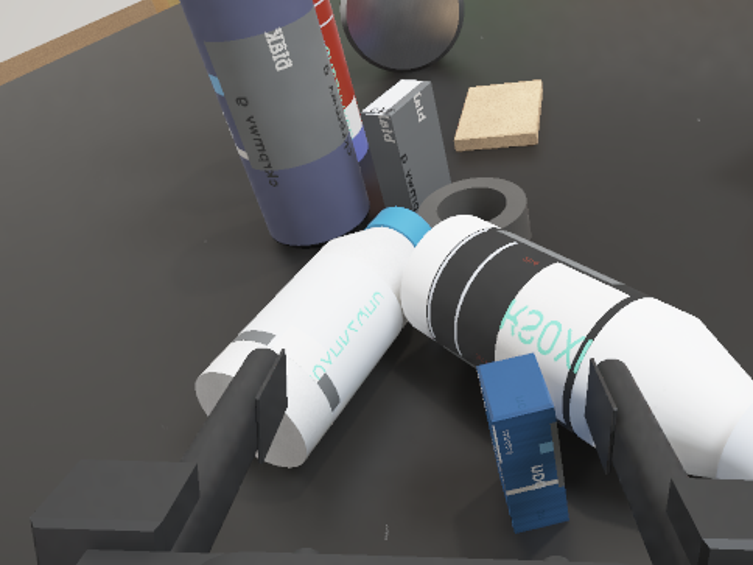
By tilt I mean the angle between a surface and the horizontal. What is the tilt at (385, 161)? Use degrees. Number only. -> 90
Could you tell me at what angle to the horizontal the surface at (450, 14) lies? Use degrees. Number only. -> 89
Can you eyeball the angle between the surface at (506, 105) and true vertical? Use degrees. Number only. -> 90
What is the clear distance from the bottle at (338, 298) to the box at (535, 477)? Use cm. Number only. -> 5.6
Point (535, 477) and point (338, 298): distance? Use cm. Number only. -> 9.4
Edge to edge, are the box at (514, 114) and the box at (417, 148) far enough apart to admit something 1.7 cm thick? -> Yes.
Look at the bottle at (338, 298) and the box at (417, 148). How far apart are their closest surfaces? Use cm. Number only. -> 3.5
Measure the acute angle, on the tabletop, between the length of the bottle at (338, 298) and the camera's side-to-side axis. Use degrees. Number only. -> 59
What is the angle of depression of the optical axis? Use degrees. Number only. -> 36
